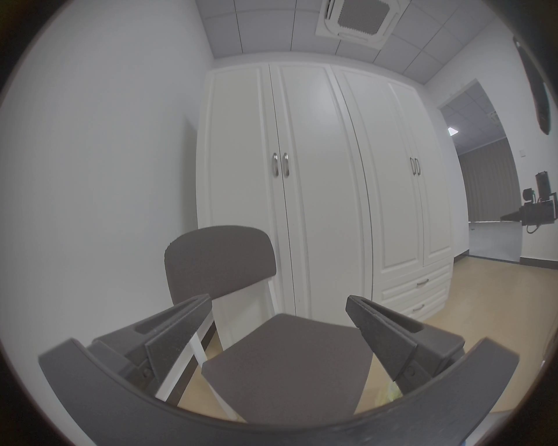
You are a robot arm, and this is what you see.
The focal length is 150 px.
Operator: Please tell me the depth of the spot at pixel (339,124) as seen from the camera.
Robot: 651mm
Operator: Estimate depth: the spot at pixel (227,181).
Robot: 631mm
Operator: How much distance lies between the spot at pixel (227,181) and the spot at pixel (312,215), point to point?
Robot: 402mm
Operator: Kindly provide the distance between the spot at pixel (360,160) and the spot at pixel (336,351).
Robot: 778mm
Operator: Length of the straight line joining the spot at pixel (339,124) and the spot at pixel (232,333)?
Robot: 1181mm
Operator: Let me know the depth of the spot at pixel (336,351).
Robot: 310mm
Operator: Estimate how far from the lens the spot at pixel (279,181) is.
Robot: 638mm
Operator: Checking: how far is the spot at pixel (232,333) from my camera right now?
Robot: 628mm
